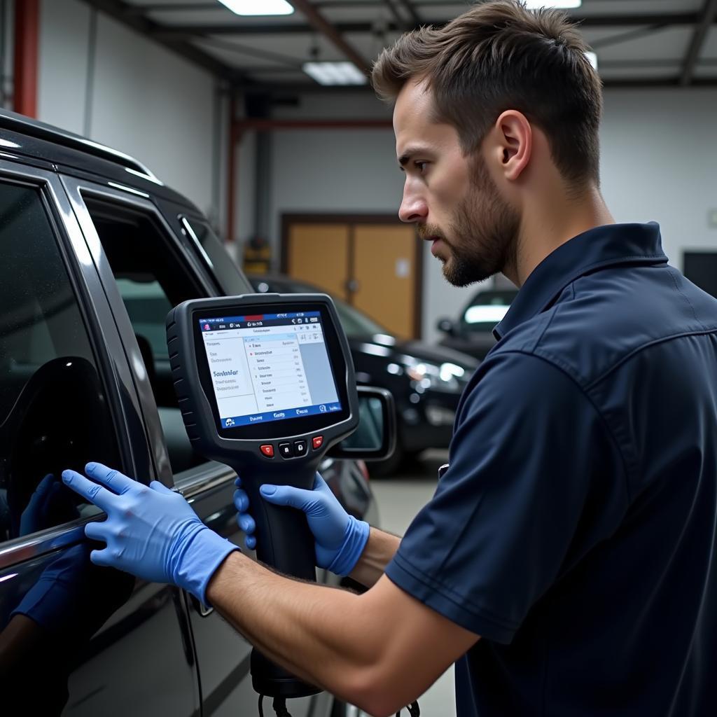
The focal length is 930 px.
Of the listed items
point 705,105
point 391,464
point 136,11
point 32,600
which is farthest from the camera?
point 705,105

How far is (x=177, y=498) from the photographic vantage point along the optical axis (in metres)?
1.29

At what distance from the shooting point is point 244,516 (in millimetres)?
1366

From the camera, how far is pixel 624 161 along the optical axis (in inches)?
481

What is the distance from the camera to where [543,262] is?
1.21m

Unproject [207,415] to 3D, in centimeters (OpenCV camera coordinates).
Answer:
(-21, 8, 128)

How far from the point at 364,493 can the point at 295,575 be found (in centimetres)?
97

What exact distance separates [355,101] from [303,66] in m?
2.20

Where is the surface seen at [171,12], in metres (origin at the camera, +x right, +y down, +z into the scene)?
(-1.93, -3.57, 9.65)

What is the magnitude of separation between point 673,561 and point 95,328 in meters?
0.83

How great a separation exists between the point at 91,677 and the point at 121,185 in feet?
2.68

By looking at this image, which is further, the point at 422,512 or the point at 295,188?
the point at 295,188

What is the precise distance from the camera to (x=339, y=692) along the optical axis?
109 centimetres

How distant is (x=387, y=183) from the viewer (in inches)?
515

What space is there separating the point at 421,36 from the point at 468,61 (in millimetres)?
168

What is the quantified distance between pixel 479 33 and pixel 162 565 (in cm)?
84

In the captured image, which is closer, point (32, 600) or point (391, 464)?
point (32, 600)

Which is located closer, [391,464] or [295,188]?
[391,464]

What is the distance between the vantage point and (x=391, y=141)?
42.5ft

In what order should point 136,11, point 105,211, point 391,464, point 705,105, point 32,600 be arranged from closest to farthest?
point 32,600 < point 105,211 < point 391,464 < point 136,11 < point 705,105

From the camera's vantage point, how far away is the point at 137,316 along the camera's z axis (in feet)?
8.63

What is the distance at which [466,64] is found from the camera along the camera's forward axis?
1251 mm

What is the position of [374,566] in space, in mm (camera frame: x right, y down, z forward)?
(26, 340, 1527)
